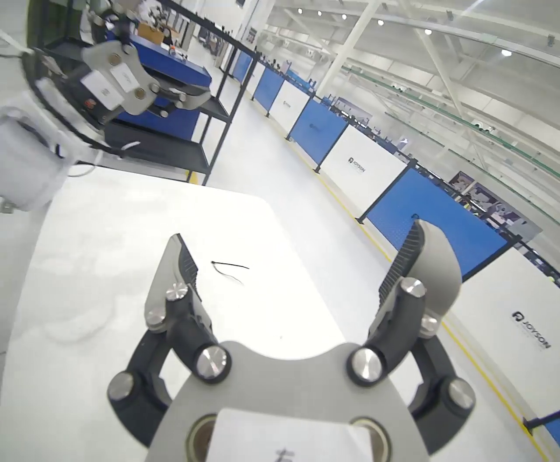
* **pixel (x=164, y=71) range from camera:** 3.8 feet.
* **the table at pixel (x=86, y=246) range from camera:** 1.2 feet.
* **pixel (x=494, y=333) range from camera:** 6.5 feet.
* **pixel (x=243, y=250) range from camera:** 1.9 feet.
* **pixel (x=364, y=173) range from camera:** 11.4 feet.
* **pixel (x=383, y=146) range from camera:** 10.5 feet.
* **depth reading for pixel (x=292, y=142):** 15.7 feet.
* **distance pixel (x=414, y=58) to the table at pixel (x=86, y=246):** 23.0 feet.
